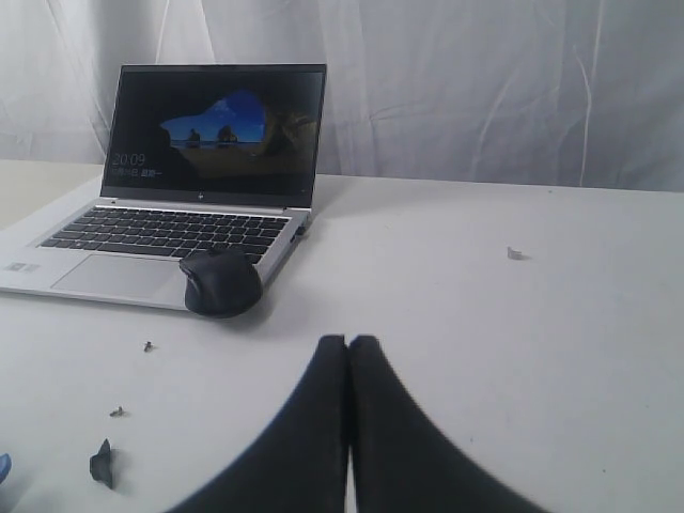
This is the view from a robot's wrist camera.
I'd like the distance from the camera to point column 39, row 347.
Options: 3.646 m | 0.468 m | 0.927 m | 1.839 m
0.468 m
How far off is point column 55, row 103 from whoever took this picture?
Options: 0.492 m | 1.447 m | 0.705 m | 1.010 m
1.010 m
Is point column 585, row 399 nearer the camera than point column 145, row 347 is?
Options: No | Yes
Yes
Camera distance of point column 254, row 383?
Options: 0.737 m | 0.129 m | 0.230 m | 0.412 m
0.412 m
